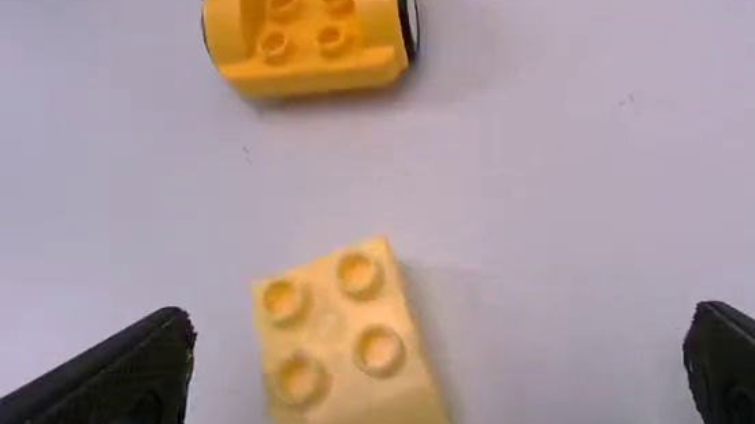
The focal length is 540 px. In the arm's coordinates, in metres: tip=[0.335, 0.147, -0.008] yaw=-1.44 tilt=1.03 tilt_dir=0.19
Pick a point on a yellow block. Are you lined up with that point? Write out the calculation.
Yellow block: at (359, 387)
Going straight down, the gripper lands at: (458, 368)
Gap right in the image ~ -0.018 m
Gap up in the image ~ -0.006 m
Image right, in the arm's axes = (cos(yaw), sin(yaw)) = (cos(-1.44), sin(-1.44)) = (0.130, -0.991)
Image up, in the arm's axes = (-sin(yaw), cos(yaw)) = (0.991, 0.130)
Move = gap right * image right + gap up * image up = -0.018 * (0.130, -0.991) + (-0.006) * (0.991, 0.130) = (-0.008, 0.017) m
New position = tip + move = (0.335, 0.147) + (-0.008, 0.017) = (0.327, 0.164) m
Length of the move = sqrt((-0.008)**2 + 0.017**2) = 0.019 m
Lined up (within 0.02 m)? 0.019 < 0.02, so yes
